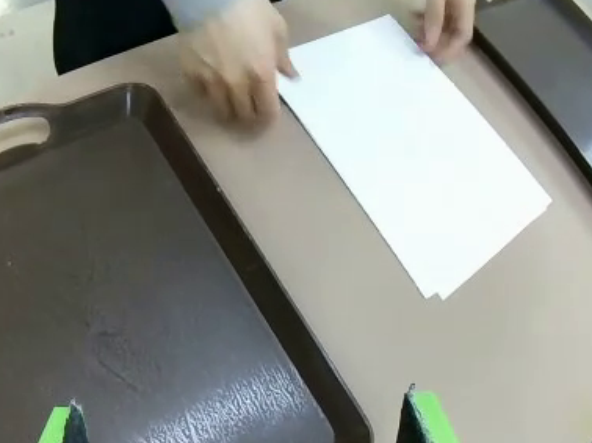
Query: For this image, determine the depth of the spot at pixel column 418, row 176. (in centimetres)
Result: Roughly 57.1 centimetres.
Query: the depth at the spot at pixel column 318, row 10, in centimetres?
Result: Roughly 64.5 centimetres.
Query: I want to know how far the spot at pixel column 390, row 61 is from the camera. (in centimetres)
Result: Roughly 63.7 centimetres.
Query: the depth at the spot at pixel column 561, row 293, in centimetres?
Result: Roughly 56.1 centimetres.
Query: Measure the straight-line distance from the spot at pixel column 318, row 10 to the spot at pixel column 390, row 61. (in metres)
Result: Roughly 0.106 metres.
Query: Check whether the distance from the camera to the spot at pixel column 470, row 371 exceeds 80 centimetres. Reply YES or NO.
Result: NO.
